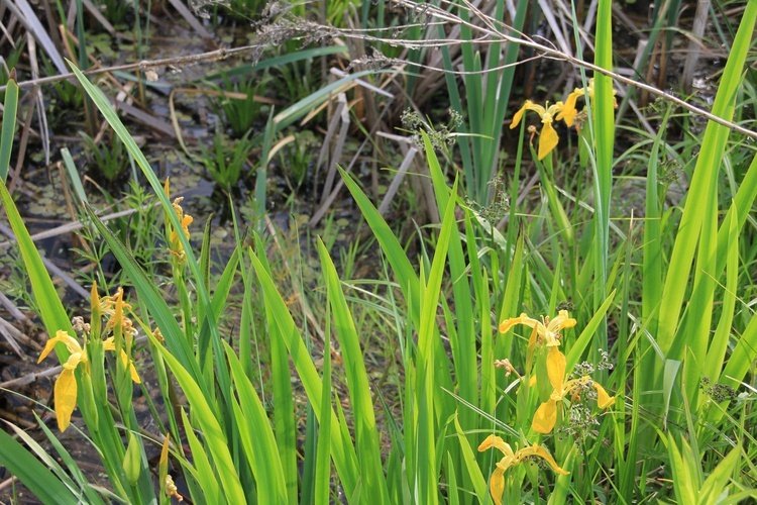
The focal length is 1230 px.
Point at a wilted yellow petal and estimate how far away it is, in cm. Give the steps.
Pixel: (65, 398)
Edges: (62, 431), (68, 368)
Span in pixels = sqrt((68 - 62)^2 + (431 - 368)^2) = 63 px
Physical span ≈ 6.2 cm
Depth = focal length * physical span / span in pixels = 1230 * 6.2 / 63 = 121.0 cm
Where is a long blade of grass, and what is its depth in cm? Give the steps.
Pixel: (183, 239)
Edges: (71, 64), (228, 394)
Span in pixels = sqrt((228 - 71)^2 + (394 - 64)^2) = 365 px
Physical span ≈ 40.4 cm
Depth = focal length * physical span / span in pixels = 1230 * 40.4 / 365 = 136.1 cm
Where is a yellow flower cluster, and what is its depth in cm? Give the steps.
Pixel: (81, 352)
Edges: (58, 427), (122, 289)
Span in pixels = sqrt((122 - 58)^2 + (427 - 289)^2) = 152 px
Physical span ≈ 15.1 cm
Depth = focal length * physical span / span in pixels = 1230 * 15.1 / 152 = 122.2 cm
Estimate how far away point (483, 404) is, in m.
1.453
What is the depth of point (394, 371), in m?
1.983
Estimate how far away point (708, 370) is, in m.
1.507
